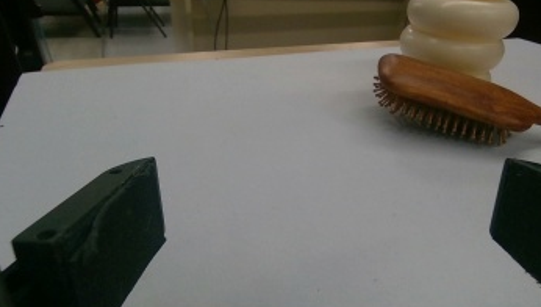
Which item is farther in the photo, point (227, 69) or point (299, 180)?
point (227, 69)

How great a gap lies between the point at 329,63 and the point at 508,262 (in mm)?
335

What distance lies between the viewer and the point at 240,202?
210mm

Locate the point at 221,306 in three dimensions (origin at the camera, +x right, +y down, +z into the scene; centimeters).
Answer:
(-2.2, 6.8, 15.0)

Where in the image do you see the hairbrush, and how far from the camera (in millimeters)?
(460,97), 259 millimeters

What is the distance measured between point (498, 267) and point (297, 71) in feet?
1.011

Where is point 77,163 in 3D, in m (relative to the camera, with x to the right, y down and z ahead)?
(-0.132, 0.007, 0.239)

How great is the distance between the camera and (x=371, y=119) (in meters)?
0.314

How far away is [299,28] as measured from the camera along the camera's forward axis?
5.461 ft

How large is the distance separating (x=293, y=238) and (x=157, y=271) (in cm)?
7.1

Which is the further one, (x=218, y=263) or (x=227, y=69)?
(x=227, y=69)

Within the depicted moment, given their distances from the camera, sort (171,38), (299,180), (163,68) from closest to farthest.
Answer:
(299,180) < (163,68) < (171,38)

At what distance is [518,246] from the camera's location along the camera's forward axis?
8.5 centimetres

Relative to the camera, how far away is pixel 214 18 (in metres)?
1.523

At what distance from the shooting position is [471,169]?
0.249 m

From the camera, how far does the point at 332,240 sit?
0.606 ft

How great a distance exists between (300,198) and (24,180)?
0.575 feet

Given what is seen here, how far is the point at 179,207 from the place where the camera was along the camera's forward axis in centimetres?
20.5
